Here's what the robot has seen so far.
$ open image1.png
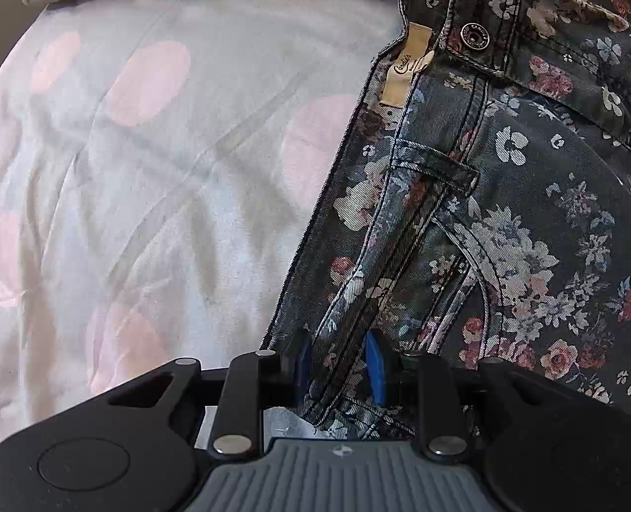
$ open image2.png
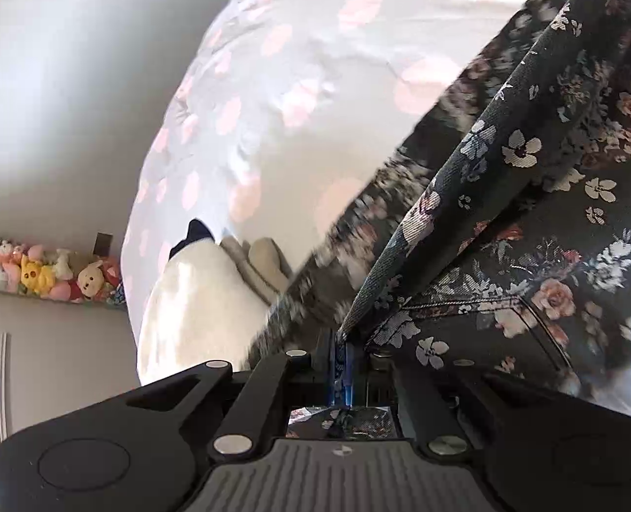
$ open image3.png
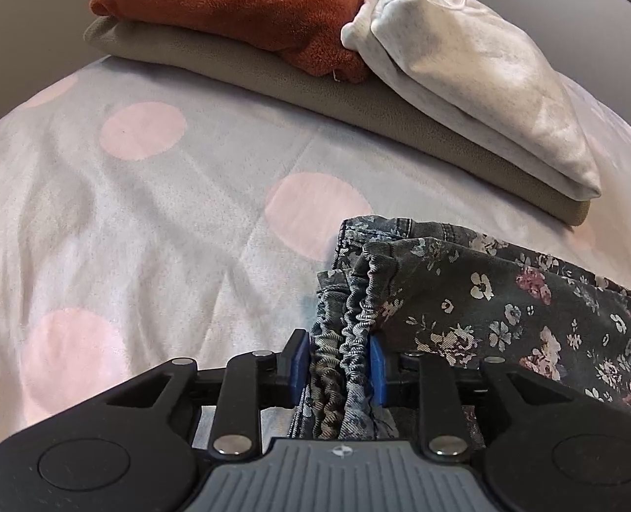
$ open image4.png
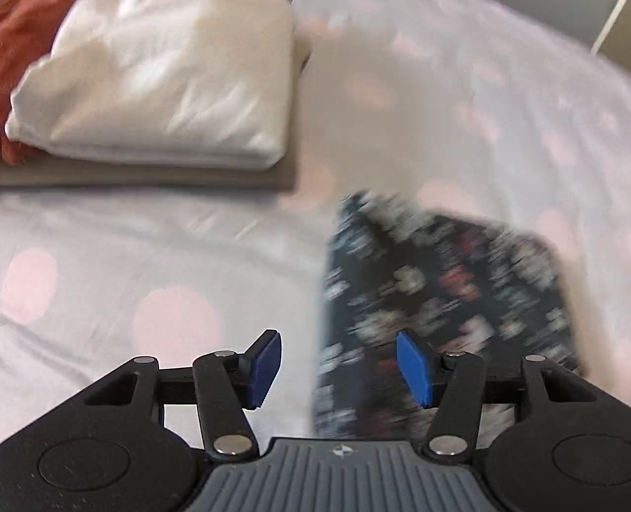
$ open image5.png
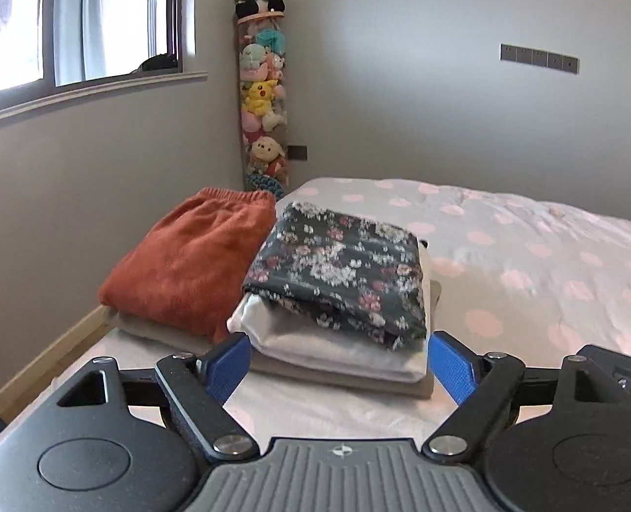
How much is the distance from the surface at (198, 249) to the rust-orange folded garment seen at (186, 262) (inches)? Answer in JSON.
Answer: {"result_in": 1.1}
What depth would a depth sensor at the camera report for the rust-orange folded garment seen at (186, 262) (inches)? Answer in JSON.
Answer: {"result_in": 20.2}
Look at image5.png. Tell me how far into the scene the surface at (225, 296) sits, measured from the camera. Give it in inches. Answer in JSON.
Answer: {"result_in": 19.1}
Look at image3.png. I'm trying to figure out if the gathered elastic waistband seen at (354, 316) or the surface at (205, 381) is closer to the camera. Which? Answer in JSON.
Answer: {"result": "surface at (205, 381)"}
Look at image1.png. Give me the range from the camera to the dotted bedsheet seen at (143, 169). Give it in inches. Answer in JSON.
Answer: {"result_in": 7.8}
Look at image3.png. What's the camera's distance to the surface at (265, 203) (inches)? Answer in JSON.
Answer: {"result_in": 8.8}
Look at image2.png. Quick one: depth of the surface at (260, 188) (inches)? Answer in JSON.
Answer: {"result_in": 17.9}
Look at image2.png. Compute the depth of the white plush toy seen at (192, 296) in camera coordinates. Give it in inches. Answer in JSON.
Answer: {"result_in": 13.8}
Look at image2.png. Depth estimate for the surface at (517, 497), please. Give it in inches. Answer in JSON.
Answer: {"result_in": 1.7}
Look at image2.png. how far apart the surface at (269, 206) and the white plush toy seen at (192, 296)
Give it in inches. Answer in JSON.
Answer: {"result_in": 5.8}
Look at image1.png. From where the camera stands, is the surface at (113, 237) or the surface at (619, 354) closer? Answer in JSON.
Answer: {"result": "surface at (619, 354)"}
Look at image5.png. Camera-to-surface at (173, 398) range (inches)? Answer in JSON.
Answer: {"result_in": 3.0}
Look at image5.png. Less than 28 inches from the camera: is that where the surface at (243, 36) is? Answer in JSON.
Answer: {"result": false}
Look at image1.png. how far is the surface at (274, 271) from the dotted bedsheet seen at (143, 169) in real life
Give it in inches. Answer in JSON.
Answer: {"result_in": 4.1}
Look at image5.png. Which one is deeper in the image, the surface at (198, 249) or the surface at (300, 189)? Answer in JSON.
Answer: {"result": "surface at (300, 189)"}
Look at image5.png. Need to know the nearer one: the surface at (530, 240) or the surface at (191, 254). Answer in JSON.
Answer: {"result": "surface at (191, 254)"}
